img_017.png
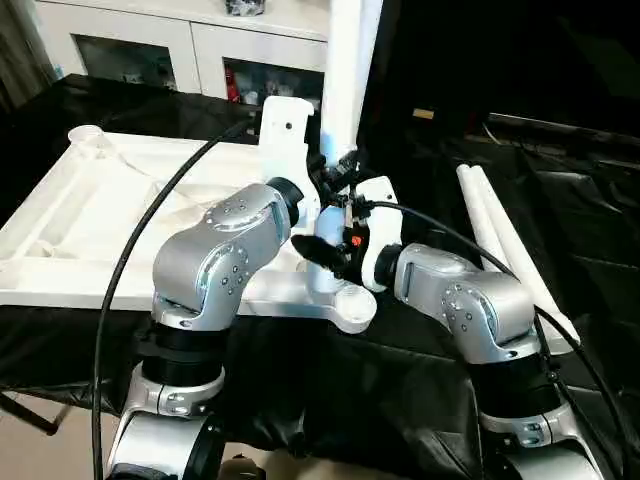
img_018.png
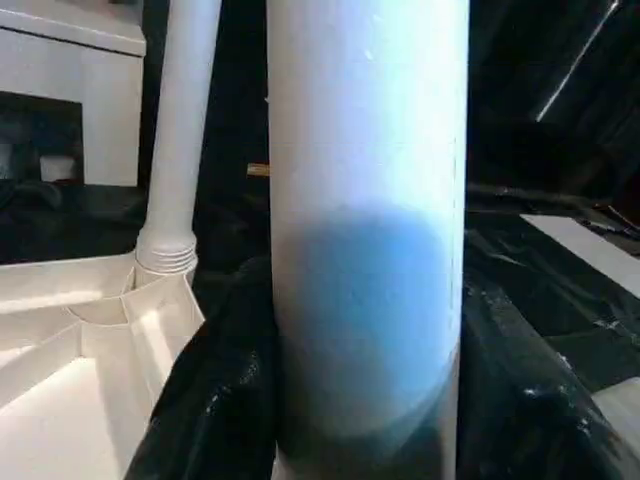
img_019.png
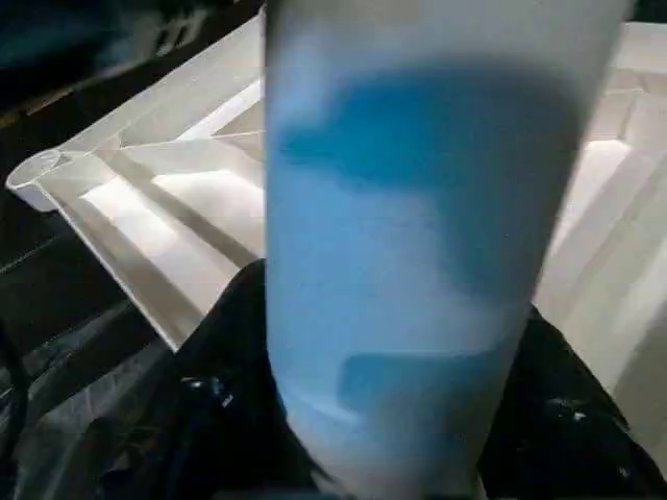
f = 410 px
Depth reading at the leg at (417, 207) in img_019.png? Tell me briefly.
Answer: About 5.3 centimeters from the camera.
